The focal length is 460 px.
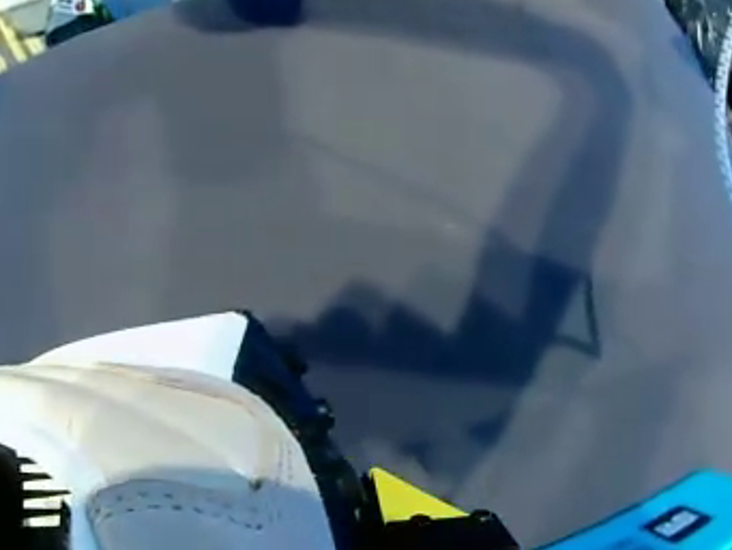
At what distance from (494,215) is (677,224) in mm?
238

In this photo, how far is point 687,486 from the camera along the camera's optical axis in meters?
0.350

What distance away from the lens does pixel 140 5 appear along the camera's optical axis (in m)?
0.674

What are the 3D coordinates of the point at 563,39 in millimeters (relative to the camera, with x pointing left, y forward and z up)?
(-241, 456, 282)

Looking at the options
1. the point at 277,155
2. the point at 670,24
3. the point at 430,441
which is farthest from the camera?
the point at 670,24

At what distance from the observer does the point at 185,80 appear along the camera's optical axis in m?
0.398

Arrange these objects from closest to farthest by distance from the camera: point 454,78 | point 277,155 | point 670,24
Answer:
1. point 277,155
2. point 454,78
3. point 670,24

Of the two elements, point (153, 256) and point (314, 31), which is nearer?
point (153, 256)

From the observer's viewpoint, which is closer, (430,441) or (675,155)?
(430,441)

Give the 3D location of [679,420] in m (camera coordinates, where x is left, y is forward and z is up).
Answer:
(-0.341, 0.386, -0.148)

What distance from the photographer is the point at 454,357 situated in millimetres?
375

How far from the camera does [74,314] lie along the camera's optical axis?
34.8cm

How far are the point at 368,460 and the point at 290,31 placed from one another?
419 millimetres

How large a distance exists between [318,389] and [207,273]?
0.442 feet

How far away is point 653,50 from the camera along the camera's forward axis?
1.567 ft

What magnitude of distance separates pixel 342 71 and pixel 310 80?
33 millimetres

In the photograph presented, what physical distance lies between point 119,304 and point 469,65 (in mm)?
412

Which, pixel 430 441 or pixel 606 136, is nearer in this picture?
pixel 430 441

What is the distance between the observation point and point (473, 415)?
0.367 metres

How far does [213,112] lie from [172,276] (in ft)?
0.524

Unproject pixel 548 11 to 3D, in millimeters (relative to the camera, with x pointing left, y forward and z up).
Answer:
(-231, 464, 327)

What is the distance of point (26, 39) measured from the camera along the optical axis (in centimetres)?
124.1

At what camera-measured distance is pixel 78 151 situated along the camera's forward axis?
14.77 inches
